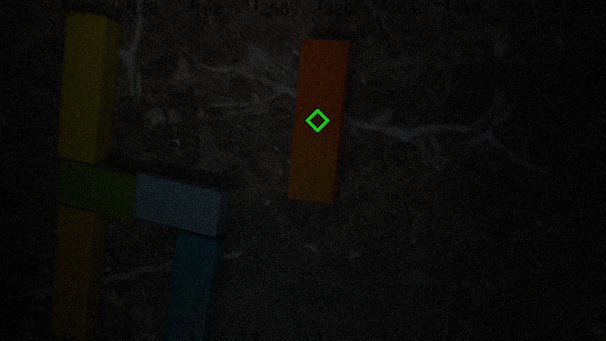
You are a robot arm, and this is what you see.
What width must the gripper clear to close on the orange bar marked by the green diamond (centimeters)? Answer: 3.0
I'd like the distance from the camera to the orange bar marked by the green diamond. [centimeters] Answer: 22.0
